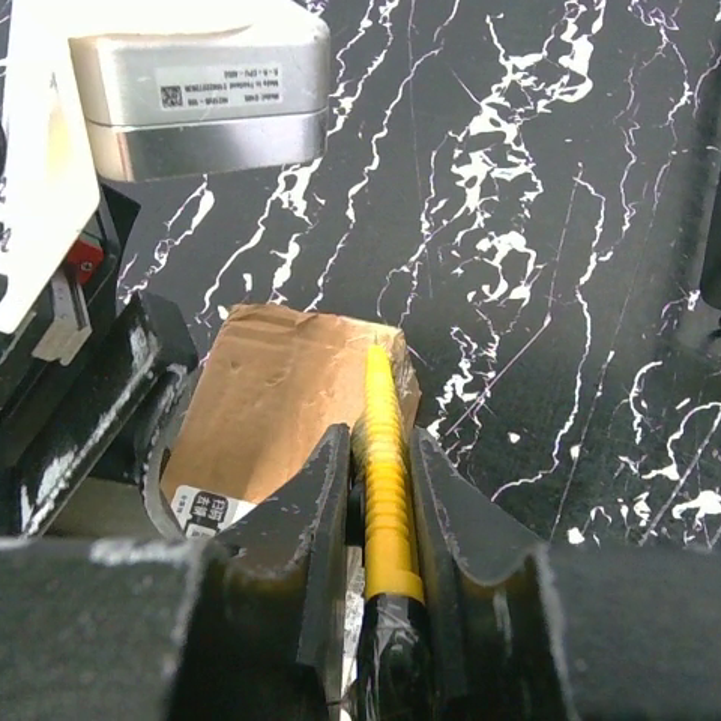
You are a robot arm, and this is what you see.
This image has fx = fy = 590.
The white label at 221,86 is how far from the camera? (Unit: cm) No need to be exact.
approximately 10 cm

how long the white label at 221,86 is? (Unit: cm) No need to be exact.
approximately 2 cm

